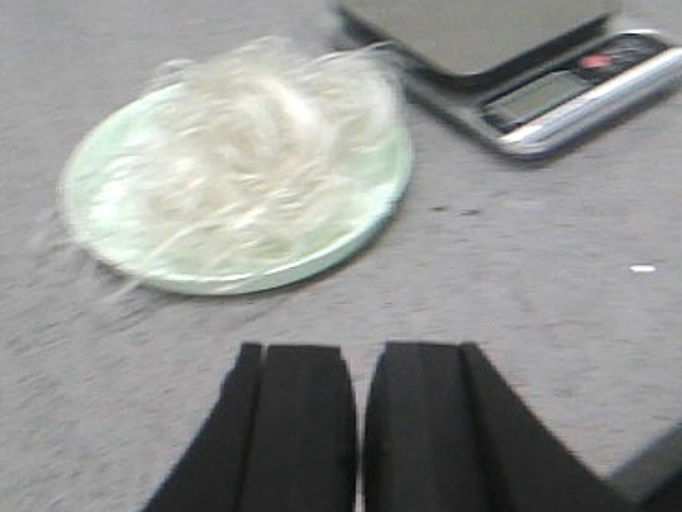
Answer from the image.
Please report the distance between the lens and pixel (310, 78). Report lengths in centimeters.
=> 45.5cm.
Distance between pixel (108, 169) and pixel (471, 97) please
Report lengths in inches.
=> 8.1in.
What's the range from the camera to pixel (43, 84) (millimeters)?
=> 602mm.
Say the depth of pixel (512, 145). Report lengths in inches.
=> 18.6in.
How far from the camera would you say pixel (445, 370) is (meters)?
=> 0.112m.
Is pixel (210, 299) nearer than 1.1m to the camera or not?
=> Yes.
